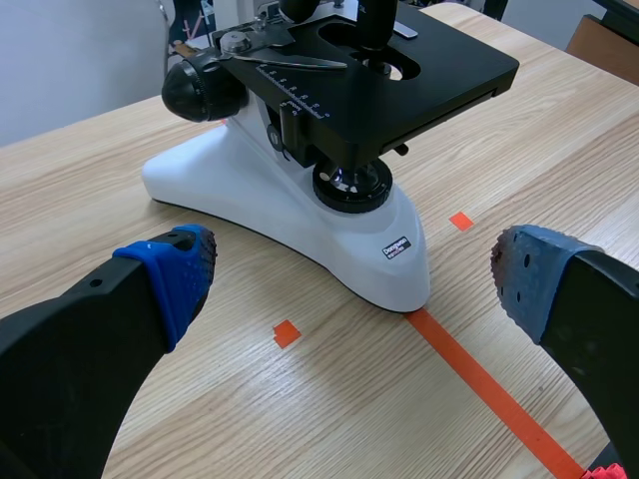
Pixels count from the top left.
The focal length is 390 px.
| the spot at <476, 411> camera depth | 28.8 centimeters |
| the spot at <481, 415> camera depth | 28.6 centimeters |
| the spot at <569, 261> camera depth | 8.7 centimeters |
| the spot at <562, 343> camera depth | 9.4 centimeters |
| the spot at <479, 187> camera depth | 43.6 centimeters |
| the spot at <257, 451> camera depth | 26.8 centimeters |
